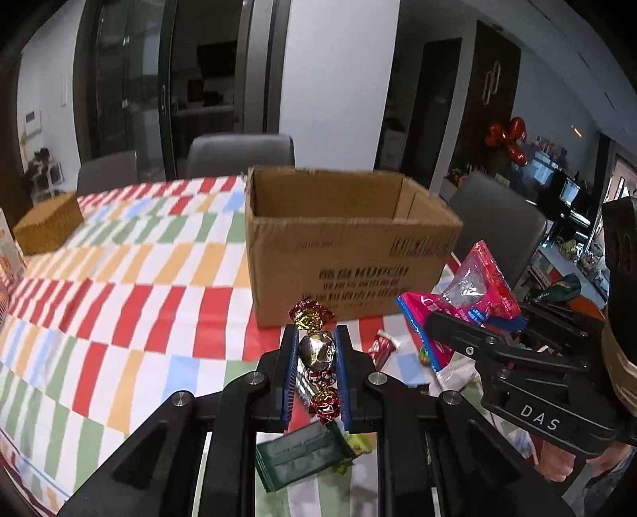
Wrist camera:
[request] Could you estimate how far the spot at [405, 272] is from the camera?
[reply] About 26.3 cm.
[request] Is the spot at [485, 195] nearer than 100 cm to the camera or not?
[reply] Yes.
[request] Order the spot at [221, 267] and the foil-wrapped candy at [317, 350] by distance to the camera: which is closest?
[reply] The foil-wrapped candy at [317, 350].
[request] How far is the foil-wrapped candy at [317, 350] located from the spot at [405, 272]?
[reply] About 18.6 cm.
